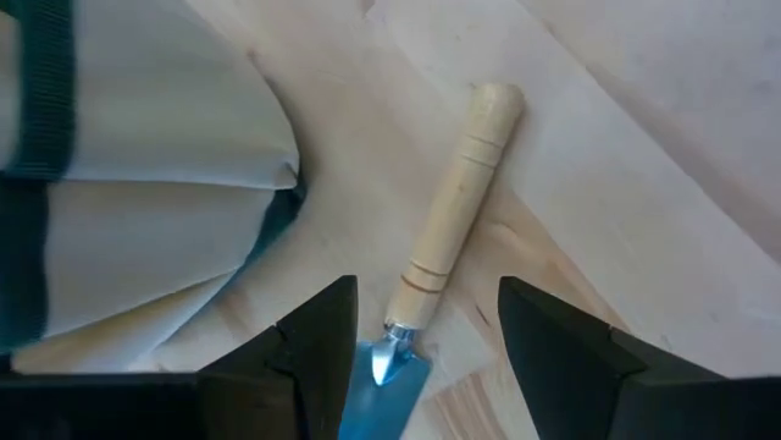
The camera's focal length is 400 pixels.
In the pointing direction, the distance still to close between the jaws and the wooden-handled trowel at (454, 208) is four centimetres.
In the plane normal to the approach direction, the tool must move to align with the blade at (388, 372) by one centimetre to the left and five centimetres down.
In this image, the wooden-handled trowel at (454, 208) sits on the gripper's right.
Along the gripper's pointing direction, the blade at (388, 372) lies ahead of the fingertips by three centimetres.
